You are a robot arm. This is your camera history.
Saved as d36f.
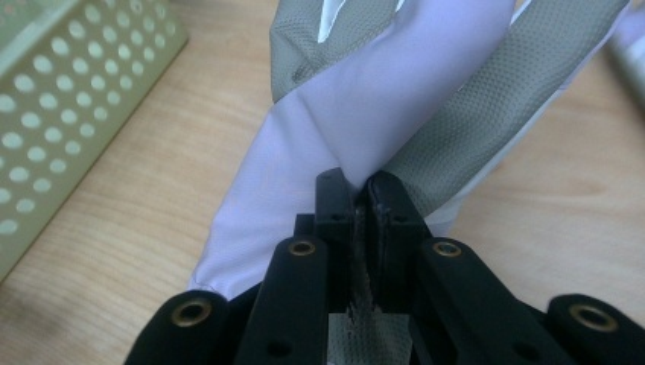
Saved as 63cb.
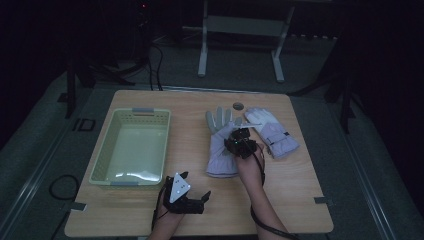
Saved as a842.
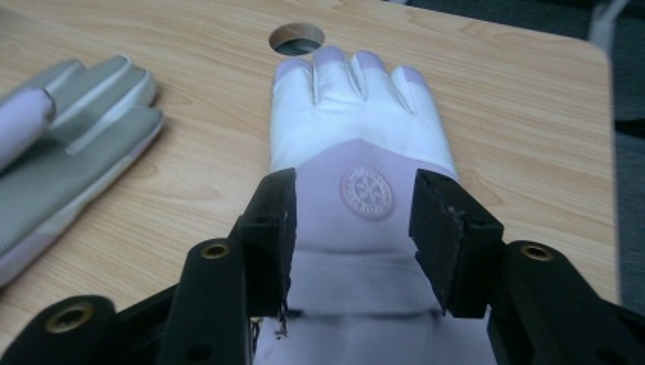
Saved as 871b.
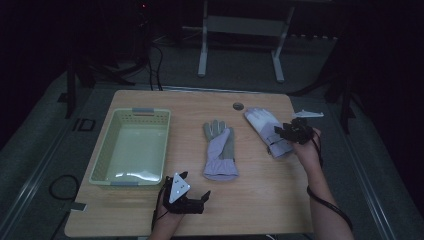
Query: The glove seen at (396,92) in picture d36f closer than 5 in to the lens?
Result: Yes
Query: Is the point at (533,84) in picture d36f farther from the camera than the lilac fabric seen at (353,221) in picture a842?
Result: No
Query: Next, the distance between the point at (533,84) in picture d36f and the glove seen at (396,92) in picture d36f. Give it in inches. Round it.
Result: 2
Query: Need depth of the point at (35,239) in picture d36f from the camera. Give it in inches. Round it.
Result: 9
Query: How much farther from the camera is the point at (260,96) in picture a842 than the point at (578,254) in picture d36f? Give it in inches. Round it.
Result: 4
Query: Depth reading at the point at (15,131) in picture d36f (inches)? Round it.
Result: 7
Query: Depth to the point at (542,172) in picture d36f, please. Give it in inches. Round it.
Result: 7
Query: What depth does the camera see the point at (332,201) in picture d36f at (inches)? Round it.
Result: 3
